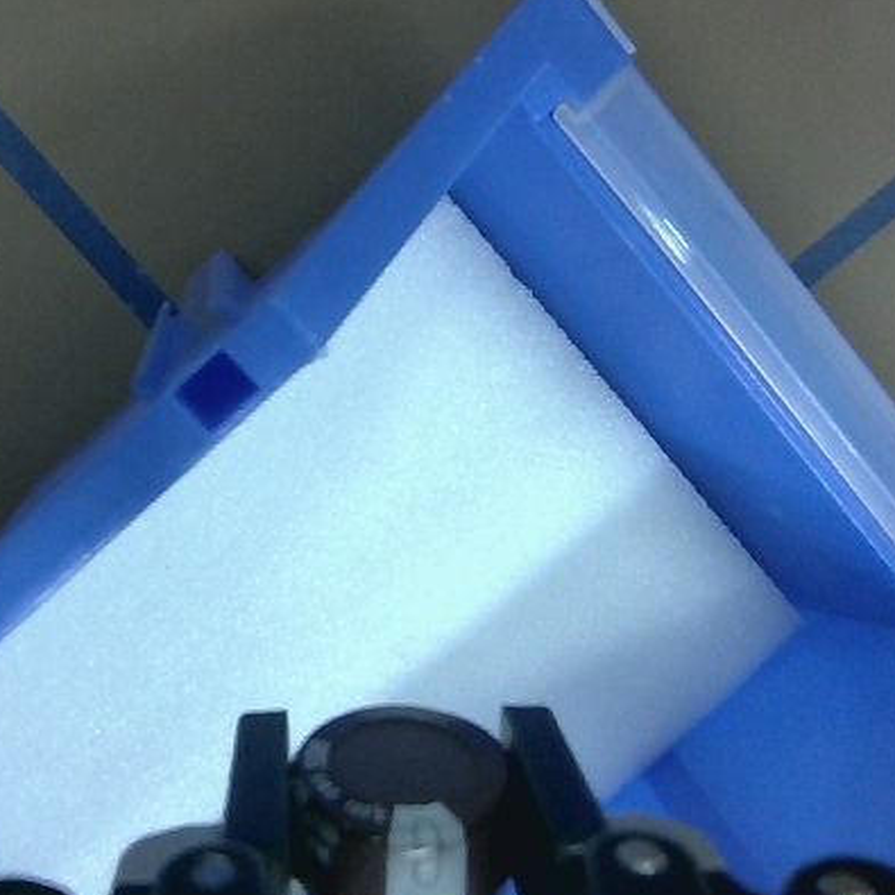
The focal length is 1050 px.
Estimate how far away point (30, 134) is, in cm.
28.3
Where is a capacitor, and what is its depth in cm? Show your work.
Location: (397, 787)
Opposite edges: (293, 817), (499, 817)
Span in the image = 499 - 293 = 206 px
True span ≈ 2.5 cm
Distance = focal length · true span / span in the image = 1050 · 2.5 / 206 = 12.7 cm
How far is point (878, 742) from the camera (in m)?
0.27
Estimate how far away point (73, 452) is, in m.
0.30
